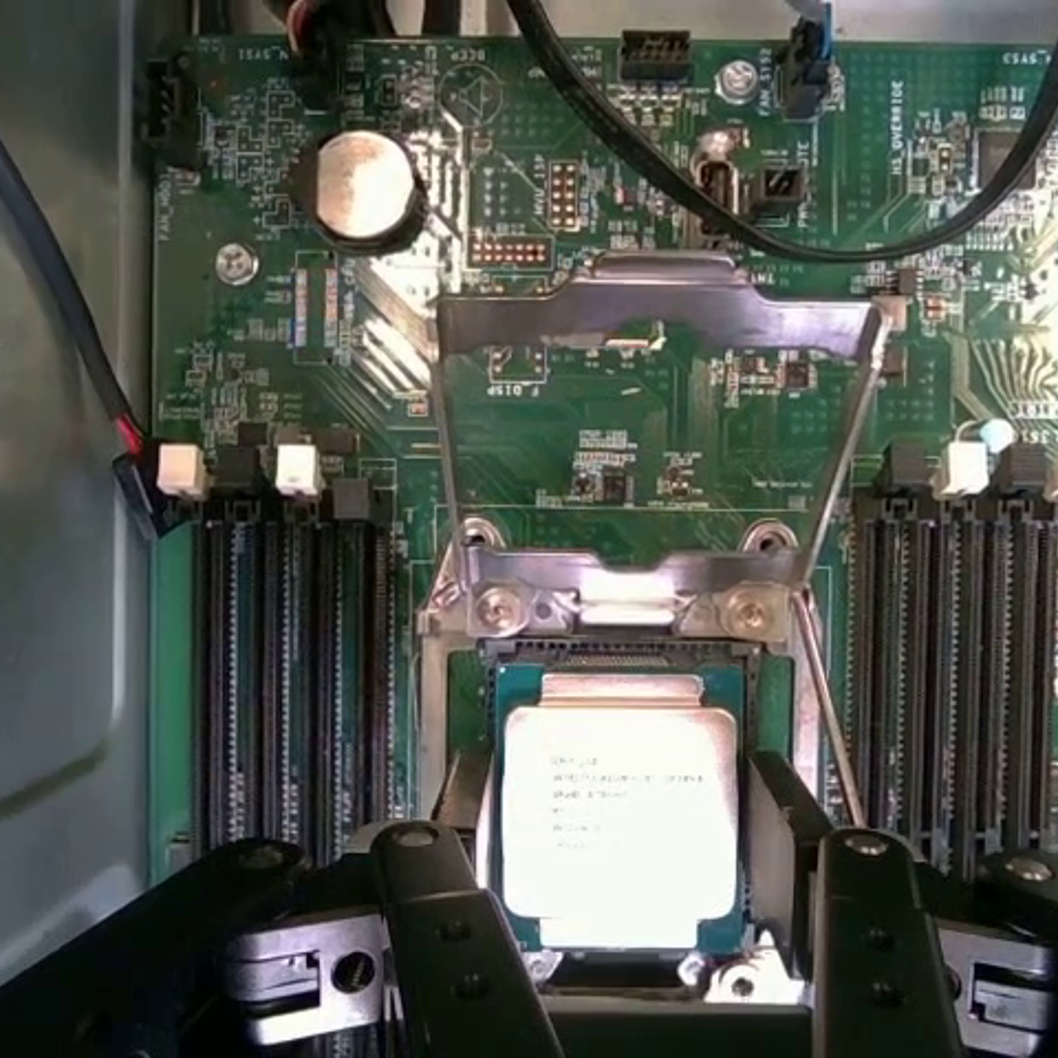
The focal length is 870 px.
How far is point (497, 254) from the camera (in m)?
0.165
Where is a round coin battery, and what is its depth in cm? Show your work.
Position in the image: (360, 186)
Endpoints: (335, 134), (389, 255)
Apparent size = sqrt((389 - 335)^2 + (255 - 134)^2) = 133 px
True size: about 2.3 cm
Distance from the camera = focal length * true size / apparent size = 870 * 2.3 / 133 = 15.0 cm
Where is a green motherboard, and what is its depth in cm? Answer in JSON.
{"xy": [576, 463], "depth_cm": 16.5}
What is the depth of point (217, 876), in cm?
9.7
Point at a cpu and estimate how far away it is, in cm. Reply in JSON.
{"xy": [620, 823], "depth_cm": 13.8}
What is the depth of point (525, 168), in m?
0.164
